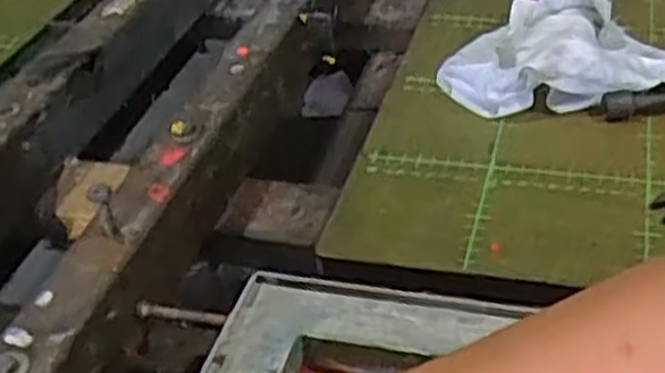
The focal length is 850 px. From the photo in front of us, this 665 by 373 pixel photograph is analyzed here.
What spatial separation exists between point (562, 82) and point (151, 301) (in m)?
0.31

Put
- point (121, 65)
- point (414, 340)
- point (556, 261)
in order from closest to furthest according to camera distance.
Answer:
point (414, 340) < point (556, 261) < point (121, 65)

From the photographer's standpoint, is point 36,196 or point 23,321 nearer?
point 23,321

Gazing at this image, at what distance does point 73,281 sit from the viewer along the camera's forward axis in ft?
1.51

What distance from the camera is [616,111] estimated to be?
1.901 feet

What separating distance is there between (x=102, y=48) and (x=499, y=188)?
32.0cm

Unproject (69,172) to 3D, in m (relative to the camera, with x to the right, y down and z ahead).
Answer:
(-0.190, -0.010, 0.637)

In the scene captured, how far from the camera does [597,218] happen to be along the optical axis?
50.7cm

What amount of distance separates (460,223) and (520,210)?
0.128 feet

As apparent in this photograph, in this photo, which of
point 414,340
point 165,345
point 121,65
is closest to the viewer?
point 414,340

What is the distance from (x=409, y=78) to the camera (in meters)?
0.64

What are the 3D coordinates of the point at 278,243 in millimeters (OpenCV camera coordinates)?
(-35, 37, 561)

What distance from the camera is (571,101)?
0.59 meters

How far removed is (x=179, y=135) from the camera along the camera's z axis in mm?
547

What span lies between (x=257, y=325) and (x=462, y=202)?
0.541 feet

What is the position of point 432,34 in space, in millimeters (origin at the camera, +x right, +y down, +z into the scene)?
(86, -130, 718)

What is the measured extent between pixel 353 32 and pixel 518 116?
21.9 centimetres

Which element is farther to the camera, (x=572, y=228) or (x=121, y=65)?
(x=121, y=65)

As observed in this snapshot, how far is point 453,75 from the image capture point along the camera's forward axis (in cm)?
62.7

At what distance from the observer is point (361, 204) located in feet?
1.76

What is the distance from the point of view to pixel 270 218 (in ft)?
1.88

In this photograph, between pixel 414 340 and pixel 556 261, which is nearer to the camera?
pixel 414 340

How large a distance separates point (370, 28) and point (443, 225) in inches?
11.60
